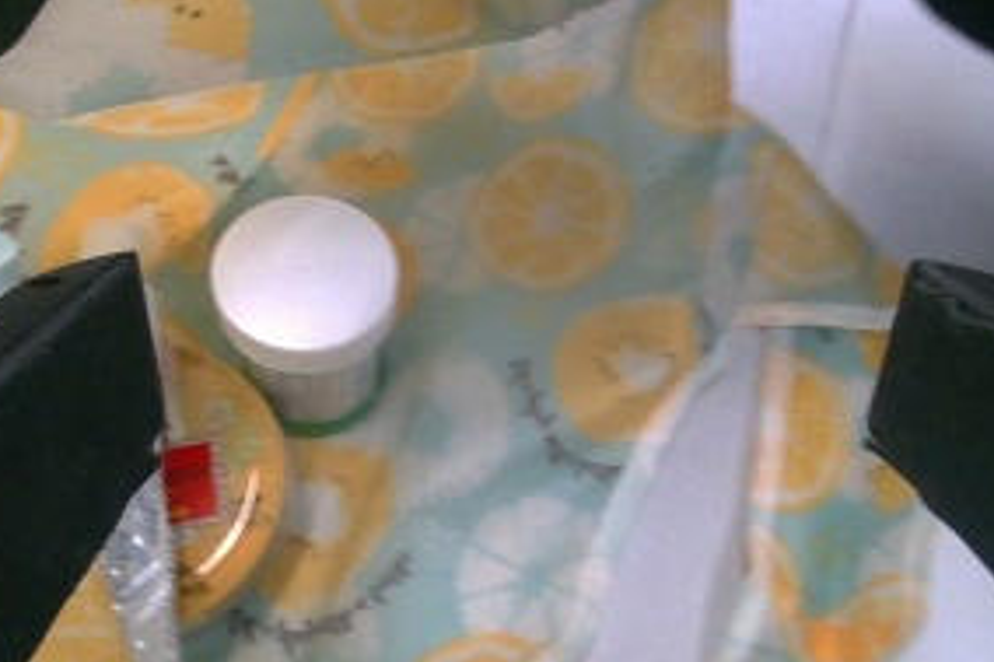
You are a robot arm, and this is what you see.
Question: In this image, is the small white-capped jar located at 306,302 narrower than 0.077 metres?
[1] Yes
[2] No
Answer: 1

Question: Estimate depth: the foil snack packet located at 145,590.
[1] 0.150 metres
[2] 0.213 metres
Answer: 1

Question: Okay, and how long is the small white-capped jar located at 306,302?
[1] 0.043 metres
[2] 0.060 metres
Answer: 2

